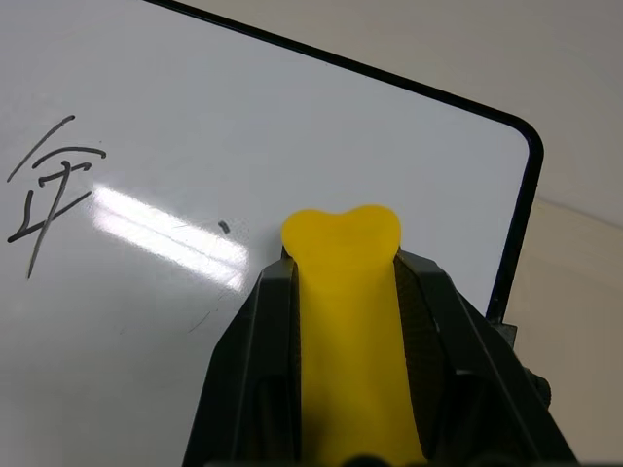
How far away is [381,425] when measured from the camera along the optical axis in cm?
8.2

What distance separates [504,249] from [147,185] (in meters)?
0.122

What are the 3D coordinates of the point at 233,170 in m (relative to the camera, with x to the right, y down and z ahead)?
(-0.026, -0.022, 0.137)

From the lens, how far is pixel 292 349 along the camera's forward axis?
0.066m

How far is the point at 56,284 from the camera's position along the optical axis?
122 millimetres

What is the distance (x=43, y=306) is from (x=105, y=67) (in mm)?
95

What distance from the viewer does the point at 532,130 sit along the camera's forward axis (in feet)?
0.477

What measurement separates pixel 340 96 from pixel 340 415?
4.45 inches

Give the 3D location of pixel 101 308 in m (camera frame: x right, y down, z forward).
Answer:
(-0.064, 0.024, 0.120)

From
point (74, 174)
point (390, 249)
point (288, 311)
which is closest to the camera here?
point (288, 311)

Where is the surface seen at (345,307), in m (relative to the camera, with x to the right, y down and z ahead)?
(0.009, 0.018, 0.094)

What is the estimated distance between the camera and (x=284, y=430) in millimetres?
64

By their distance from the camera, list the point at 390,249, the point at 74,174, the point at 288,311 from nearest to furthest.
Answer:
the point at 288,311, the point at 390,249, the point at 74,174

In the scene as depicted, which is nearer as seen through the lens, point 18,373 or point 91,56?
point 18,373

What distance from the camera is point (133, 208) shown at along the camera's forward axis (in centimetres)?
13.1

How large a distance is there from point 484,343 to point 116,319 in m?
0.105

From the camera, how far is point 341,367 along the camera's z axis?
8.9cm

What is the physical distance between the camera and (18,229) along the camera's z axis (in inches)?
5.04

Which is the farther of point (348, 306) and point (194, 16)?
point (194, 16)

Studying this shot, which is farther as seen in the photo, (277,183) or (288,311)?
(277,183)

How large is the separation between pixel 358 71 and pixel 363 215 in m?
0.076

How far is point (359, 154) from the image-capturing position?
0.463 feet

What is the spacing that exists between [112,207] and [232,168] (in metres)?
0.043
